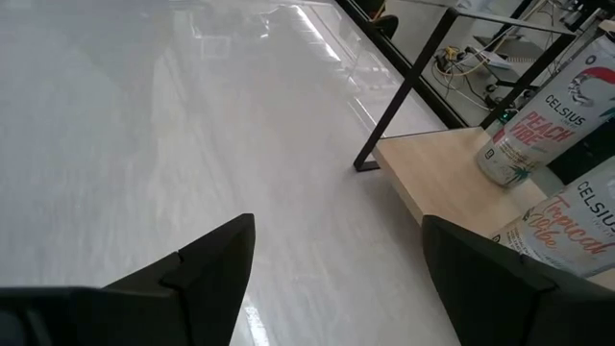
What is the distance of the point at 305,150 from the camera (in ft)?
1.171

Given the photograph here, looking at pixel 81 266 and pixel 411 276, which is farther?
pixel 411 276

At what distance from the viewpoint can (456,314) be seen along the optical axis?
0.279ft

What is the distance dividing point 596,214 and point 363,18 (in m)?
0.548

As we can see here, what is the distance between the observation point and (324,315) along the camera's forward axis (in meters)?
0.241

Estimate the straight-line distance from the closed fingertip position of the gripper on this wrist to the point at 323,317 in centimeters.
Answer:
16.1

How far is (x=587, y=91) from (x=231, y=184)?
0.327m

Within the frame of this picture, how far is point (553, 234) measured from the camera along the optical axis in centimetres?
22.3

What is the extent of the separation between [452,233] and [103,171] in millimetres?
272

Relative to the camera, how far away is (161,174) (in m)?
0.275

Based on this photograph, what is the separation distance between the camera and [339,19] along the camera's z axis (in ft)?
2.077

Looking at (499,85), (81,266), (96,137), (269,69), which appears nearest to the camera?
(81,266)

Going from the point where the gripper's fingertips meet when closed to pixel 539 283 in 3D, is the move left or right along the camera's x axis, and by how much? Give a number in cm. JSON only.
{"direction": "right", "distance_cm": 3.5}

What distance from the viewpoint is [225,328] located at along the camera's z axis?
8.1 cm

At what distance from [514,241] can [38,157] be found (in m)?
0.391

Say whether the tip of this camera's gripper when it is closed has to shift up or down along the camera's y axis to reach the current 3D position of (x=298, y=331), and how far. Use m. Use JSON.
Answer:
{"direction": "down", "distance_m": 0.097}

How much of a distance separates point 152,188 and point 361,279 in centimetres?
19.6

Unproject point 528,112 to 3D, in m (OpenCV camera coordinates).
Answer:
(0.217, -0.061, 0.309)

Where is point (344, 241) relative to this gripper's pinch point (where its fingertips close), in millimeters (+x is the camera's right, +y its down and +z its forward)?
(22, 45, 184)

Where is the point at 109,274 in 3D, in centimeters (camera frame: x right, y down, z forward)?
(-13.7, 6.8, 21.0)

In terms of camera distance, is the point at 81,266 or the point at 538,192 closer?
the point at 81,266

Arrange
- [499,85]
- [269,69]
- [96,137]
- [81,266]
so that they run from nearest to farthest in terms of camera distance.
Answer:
[81,266]
[96,137]
[269,69]
[499,85]

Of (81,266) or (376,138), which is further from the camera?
(376,138)

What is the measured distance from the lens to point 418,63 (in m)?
0.266

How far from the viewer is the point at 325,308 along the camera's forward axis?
24.6 centimetres

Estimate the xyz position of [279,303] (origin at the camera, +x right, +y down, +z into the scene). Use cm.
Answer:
(-2.4, 9.8, 23.7)

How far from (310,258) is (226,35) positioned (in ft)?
1.165
